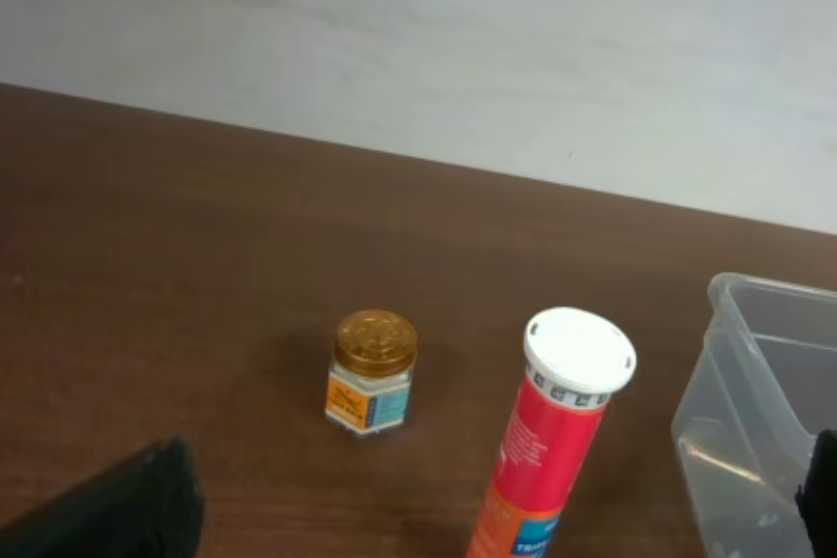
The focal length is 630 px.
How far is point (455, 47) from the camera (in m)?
0.57
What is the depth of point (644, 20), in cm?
57.2
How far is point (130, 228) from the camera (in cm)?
42.2
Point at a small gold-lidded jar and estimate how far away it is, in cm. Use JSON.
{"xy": [375, 333], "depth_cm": 30.1}
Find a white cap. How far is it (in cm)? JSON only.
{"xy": [580, 352], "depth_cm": 18.0}
